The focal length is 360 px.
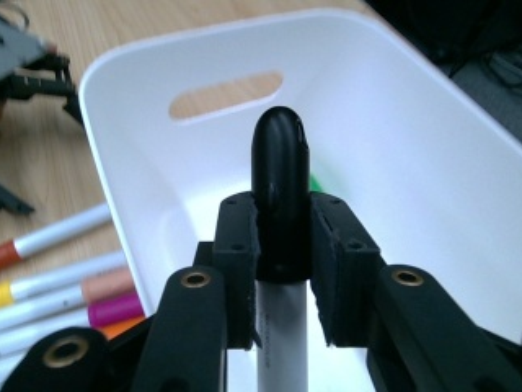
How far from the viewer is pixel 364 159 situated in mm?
266

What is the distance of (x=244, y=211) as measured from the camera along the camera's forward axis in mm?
95

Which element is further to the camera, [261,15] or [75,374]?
[261,15]

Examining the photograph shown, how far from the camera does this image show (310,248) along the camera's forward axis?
0.331 ft

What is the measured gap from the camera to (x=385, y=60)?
0.724 feet

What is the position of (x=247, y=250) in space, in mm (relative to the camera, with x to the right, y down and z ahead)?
(-3, 12, 75)

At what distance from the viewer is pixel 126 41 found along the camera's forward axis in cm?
40.9

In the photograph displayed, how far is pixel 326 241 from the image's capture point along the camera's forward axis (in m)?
0.09

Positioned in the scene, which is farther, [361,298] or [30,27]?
[30,27]

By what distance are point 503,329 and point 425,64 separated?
0.16m

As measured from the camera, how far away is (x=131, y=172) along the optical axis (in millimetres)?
219

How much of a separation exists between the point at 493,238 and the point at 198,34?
197mm

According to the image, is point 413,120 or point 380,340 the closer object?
point 380,340

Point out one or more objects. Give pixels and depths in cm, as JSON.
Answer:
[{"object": "bin", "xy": [435, 172], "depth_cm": 21.9}, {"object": "black-capped marker", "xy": [277, 163], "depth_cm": 10.1}]

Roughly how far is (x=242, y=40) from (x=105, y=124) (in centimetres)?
9.1

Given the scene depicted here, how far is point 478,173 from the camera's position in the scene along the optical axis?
0.20 meters

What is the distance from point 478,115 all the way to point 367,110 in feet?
0.24

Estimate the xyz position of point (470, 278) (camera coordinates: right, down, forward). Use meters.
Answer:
(0.130, 0.051, 0.222)
